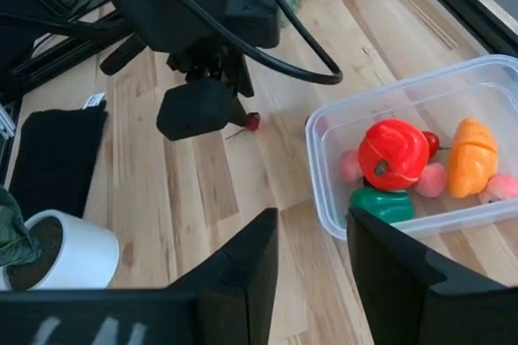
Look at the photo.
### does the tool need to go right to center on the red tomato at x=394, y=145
Yes

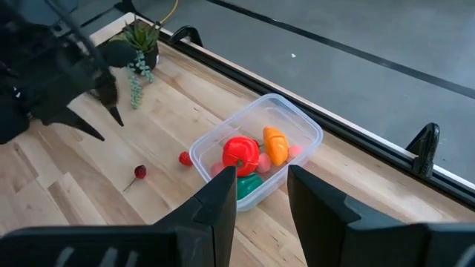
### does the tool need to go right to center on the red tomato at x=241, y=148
No

